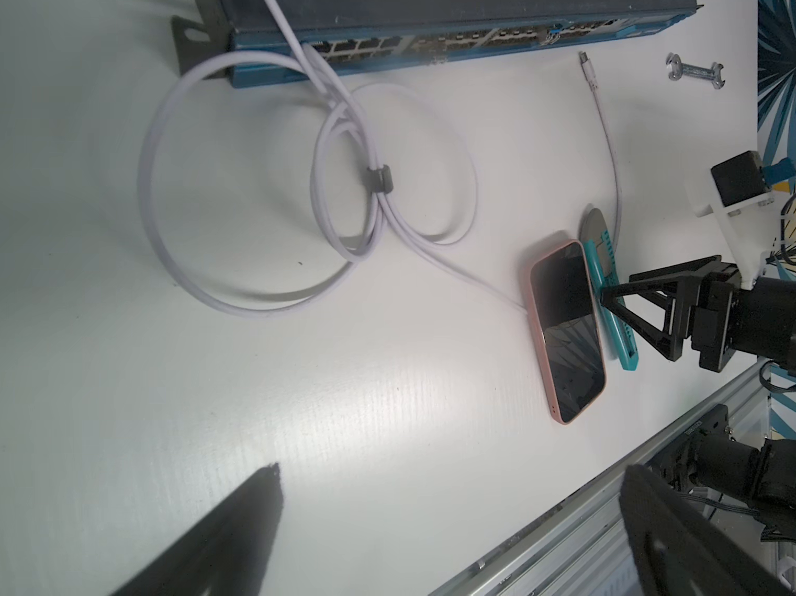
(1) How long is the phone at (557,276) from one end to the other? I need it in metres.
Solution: approx. 0.145 metres
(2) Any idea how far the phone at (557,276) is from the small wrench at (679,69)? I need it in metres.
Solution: approx. 0.322 metres
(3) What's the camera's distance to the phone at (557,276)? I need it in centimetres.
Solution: approx. 30.5 centimetres
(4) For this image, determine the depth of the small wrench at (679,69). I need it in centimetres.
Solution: approx. 42.4 centimetres
